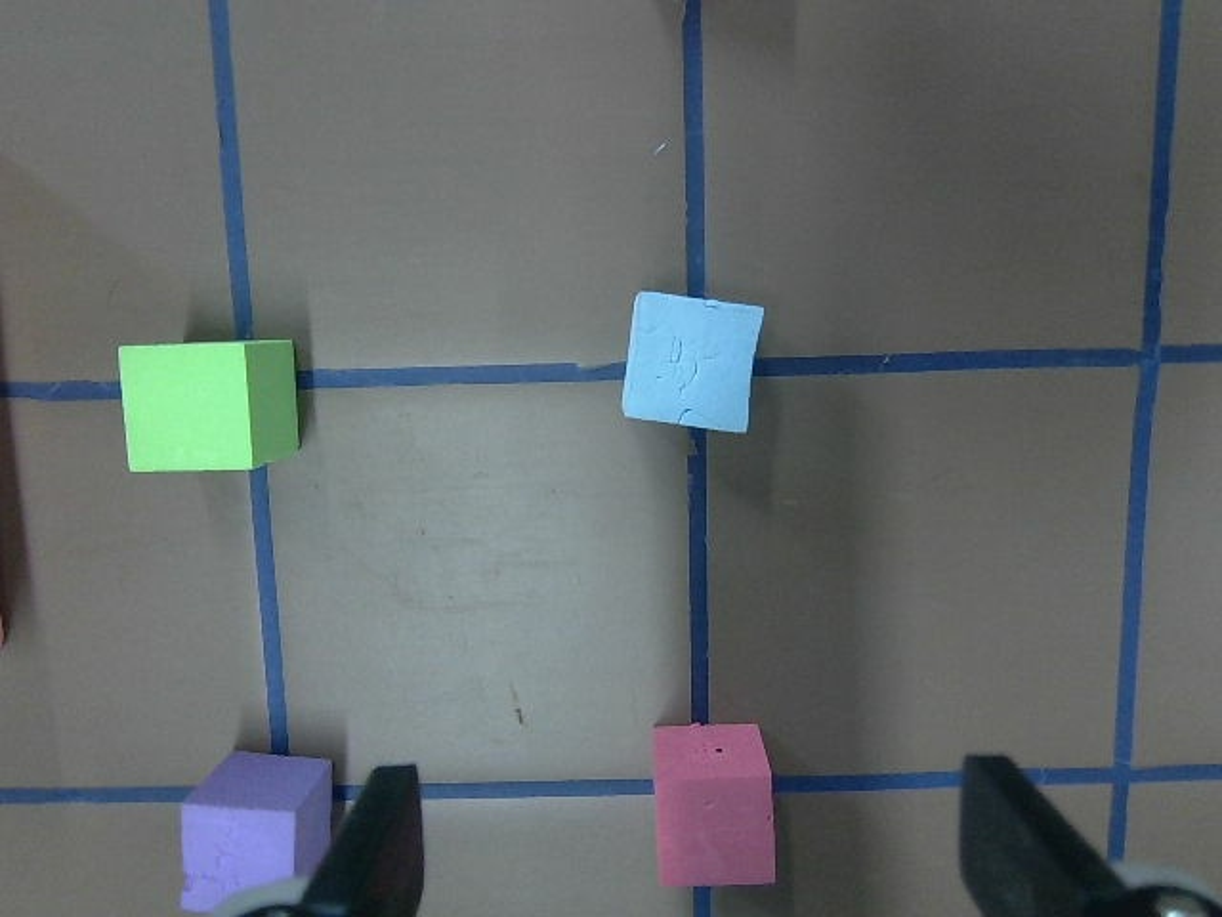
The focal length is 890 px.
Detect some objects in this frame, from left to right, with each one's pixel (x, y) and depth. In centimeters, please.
1. green cube: [212, 405], 41.7 cm
2. purple cube: [256, 820], 45.4 cm
3. light blue cube: [690, 360], 41.4 cm
4. pink cube: [713, 784], 44.9 cm

